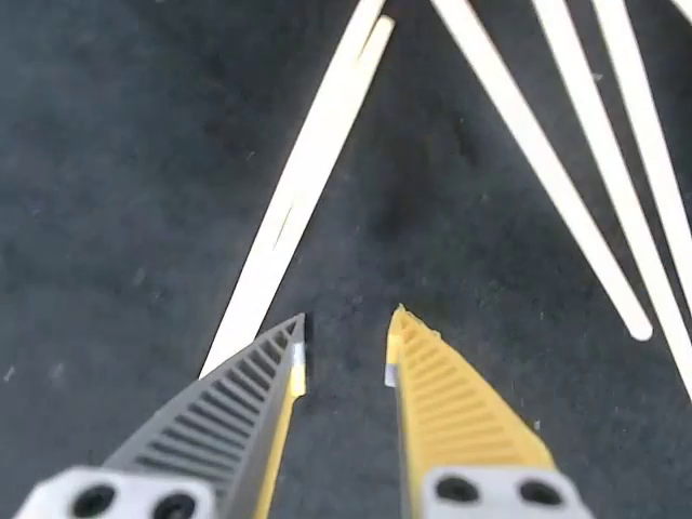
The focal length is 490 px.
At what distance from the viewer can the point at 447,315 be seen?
156 mm

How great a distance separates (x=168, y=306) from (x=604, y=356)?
14.2cm

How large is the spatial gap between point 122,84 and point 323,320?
0.296 ft

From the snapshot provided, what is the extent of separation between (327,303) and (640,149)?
98 mm

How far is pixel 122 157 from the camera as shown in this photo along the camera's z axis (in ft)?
0.46

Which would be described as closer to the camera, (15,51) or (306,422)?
(15,51)

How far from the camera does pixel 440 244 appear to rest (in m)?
0.15

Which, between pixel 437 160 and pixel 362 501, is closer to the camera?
pixel 437 160

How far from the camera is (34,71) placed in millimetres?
133

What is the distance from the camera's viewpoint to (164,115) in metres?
0.14

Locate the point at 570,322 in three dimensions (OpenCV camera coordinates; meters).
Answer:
(0.074, 0.022, 0.154)

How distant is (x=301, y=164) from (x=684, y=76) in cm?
10.2

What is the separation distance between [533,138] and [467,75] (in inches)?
0.96

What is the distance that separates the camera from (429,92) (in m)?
0.13

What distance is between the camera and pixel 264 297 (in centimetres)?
15.7

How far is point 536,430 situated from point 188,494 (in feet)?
0.46

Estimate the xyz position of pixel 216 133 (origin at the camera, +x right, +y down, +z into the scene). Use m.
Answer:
(-0.033, -0.033, 0.137)

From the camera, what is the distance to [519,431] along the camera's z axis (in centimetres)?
8.9

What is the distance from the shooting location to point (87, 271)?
15.6 centimetres

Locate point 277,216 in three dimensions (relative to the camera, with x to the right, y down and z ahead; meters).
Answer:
(-0.017, -0.011, 0.144)

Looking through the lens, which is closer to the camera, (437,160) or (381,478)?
(437,160)
